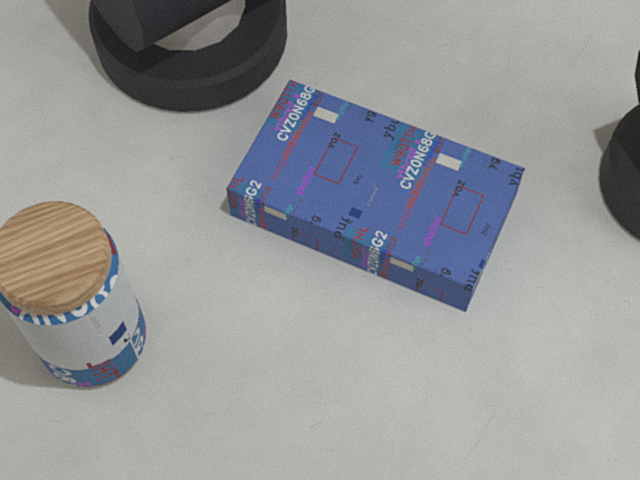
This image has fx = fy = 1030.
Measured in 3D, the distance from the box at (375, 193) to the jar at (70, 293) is 8 in.
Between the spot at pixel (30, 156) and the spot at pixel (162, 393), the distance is 8 in.
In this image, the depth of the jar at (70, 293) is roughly 21 in.
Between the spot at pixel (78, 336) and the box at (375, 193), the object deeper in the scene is the box at (375, 193).
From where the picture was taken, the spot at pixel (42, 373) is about 25 in away.
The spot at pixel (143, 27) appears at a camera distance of 25 in.
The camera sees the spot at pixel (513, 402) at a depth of 25 in.
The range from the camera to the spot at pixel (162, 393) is 25 in.
